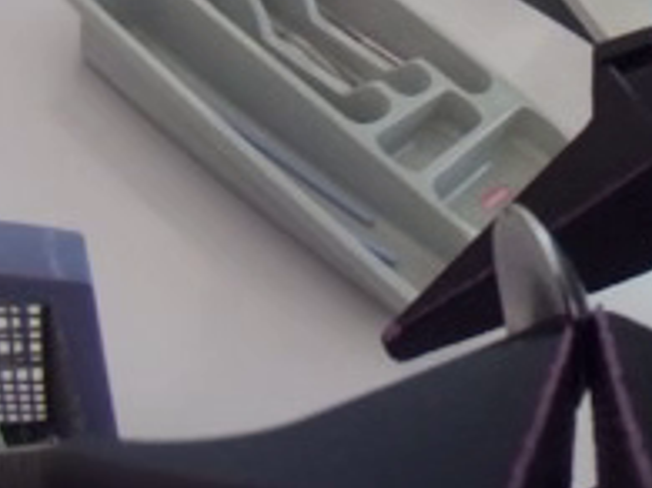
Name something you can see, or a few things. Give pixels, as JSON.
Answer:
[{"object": "drawer organizer", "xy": [315, 95]}]

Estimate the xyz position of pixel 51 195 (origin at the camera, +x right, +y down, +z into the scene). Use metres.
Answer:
(-0.176, -0.024, 0.459)

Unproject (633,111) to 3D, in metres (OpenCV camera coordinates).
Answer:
(0.069, -0.030, 0.160)

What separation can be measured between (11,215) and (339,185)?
9.04 inches

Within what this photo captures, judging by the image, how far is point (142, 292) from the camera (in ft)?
1.422

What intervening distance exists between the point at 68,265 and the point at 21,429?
0.621 feet

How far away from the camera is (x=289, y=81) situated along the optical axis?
20.85 inches

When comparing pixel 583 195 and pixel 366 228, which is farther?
pixel 366 228

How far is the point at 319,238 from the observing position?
47.4 cm

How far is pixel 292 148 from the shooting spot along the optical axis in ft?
1.802

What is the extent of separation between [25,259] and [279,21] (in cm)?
53.9

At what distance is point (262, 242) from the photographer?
48.8 centimetres

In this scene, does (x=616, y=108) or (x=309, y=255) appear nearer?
(x=616, y=108)

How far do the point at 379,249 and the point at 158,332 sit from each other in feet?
0.553

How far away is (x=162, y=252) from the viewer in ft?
1.504

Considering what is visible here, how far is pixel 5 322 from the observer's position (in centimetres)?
27.1

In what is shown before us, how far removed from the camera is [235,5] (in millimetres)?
610
